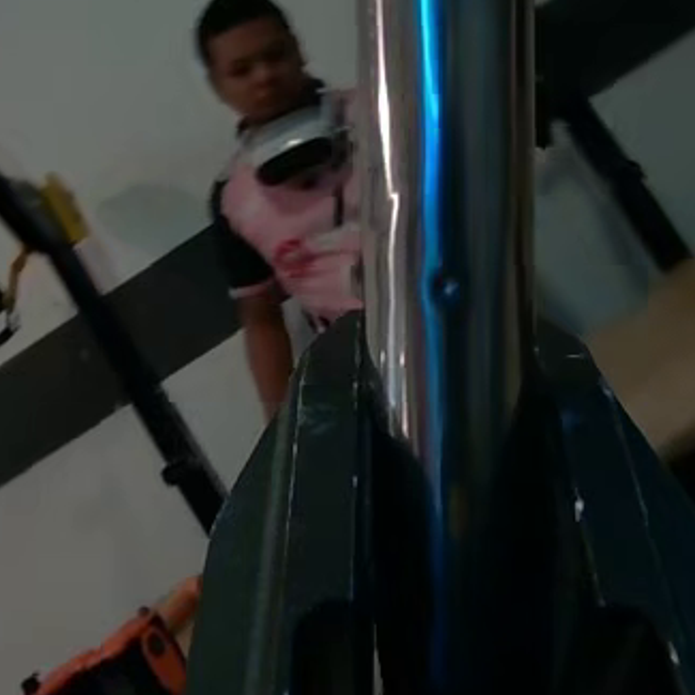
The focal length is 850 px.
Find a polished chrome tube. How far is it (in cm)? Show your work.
Pixel: (448, 135)
Edge pixels: (365, 235), (532, 234)
Apparent size = sqrt((532 - 365)^2 + (235 - 234)^2) = 167 px
True size ≈ 1.7 cm
Depth = focal length * true size / apparent size = 850 * 1.7 / 167 = 8.7 cm
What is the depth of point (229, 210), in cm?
128.0
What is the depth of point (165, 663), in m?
0.817
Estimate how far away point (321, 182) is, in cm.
122.0
